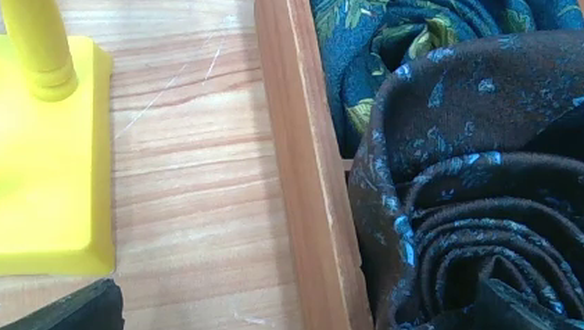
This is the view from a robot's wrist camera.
Checking: how far is the point at (113, 257) from my camera right now? The point at (113, 257) is at a depth of 7.2 inches.
depth from camera for the point at (486, 28) Judging by eye, the point at (486, 28) is 7.8 inches from the camera.
Which is nearest the camera out of the point at (89, 9) and the point at (527, 113)? Of the point at (89, 9) and the point at (527, 113), the shallower in depth is the point at (527, 113).
Please verify whether the lens is less than 10 inches from the point at (537, 131). Reply YES or NO. YES
